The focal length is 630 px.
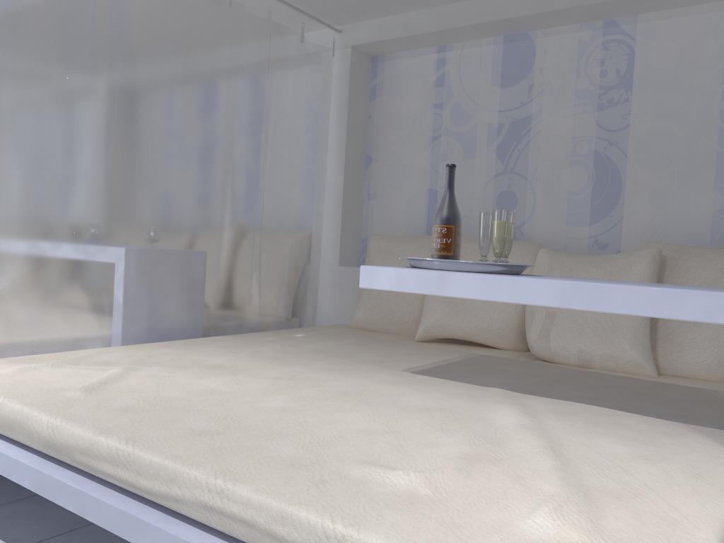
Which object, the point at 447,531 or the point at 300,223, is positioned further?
the point at 300,223

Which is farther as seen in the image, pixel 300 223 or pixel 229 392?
pixel 300 223

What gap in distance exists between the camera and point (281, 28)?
9.90ft

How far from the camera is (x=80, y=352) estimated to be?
81.5 inches

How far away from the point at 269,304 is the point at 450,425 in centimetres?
181

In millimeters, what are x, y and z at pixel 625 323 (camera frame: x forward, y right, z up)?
(2329, 978, -193)

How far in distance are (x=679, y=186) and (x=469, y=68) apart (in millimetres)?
1172

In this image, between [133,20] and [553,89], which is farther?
[553,89]

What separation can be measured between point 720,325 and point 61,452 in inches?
84.0

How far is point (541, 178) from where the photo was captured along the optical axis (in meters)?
2.95

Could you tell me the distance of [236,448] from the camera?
1201 millimetres

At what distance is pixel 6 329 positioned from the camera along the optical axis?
2.08 m

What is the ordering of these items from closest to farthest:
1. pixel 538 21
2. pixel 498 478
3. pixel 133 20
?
pixel 498 478 → pixel 133 20 → pixel 538 21

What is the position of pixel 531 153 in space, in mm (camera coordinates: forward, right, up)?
(2985, 806, 564)

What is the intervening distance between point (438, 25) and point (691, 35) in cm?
111

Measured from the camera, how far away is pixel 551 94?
115 inches

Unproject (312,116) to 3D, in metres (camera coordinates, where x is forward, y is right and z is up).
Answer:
(3.28, -0.26, 0.81)

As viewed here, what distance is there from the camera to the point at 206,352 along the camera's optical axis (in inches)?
86.5

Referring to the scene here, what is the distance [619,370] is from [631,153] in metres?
1.00

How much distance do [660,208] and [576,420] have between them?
1.49 m

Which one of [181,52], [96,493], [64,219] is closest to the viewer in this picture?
[96,493]

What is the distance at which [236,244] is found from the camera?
287 cm

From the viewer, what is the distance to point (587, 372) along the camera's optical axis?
228cm
